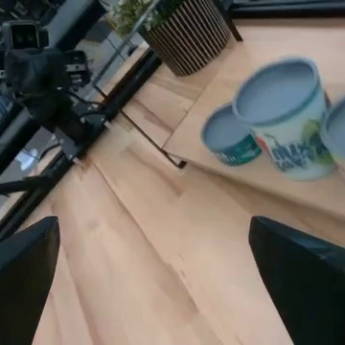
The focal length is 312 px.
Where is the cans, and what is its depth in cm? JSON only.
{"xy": [285, 125], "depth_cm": 22.4}
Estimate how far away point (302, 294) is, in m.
0.080
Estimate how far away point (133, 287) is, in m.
0.397
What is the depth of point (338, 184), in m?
0.252
